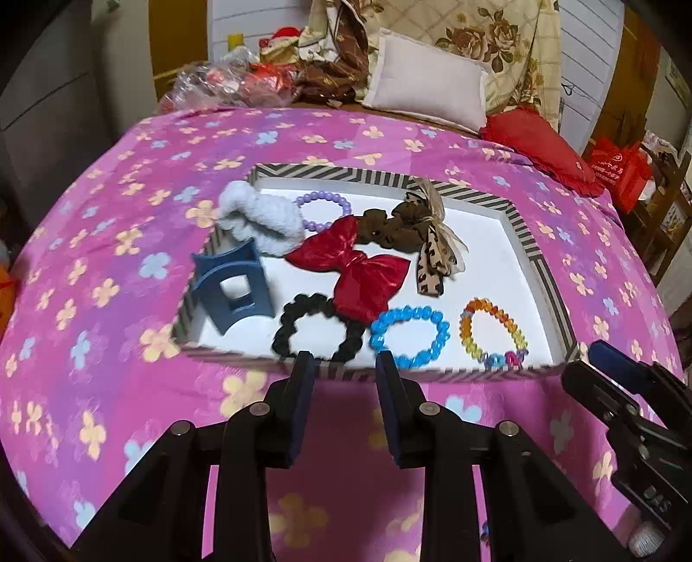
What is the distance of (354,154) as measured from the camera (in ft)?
1.256

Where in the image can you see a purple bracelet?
(320, 201)

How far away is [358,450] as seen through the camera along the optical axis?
15.4 cm

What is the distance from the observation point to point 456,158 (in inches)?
15.42

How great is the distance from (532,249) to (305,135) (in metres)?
0.408

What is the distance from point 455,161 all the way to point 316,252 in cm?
32.9

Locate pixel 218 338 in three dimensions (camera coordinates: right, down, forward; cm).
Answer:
(-10.0, 3.7, 18.8)

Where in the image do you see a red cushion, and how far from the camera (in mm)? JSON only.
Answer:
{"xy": [540, 147], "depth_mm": 507}

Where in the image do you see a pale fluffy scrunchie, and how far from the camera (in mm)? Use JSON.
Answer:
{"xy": [260, 218], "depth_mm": 204}

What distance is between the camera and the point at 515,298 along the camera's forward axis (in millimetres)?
240

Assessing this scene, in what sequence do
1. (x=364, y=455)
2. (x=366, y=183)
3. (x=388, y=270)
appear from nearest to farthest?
(x=364, y=455) → (x=388, y=270) → (x=366, y=183)

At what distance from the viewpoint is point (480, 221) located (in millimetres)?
306

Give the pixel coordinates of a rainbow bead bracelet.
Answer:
(514, 329)

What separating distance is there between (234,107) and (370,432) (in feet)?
2.541

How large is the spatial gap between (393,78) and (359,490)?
0.945 meters

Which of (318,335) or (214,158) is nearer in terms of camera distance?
(318,335)

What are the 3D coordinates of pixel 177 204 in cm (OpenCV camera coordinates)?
(-22.2, -11.3, 28.5)

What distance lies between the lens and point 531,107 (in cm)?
62.1

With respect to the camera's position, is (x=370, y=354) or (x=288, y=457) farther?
(x=370, y=354)

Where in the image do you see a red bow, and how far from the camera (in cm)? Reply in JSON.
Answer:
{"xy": [363, 273], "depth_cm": 21.0}

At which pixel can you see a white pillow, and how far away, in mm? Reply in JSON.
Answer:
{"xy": [429, 82], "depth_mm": 614}

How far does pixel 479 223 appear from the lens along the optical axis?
303 millimetres

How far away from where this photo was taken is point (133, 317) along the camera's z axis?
189mm
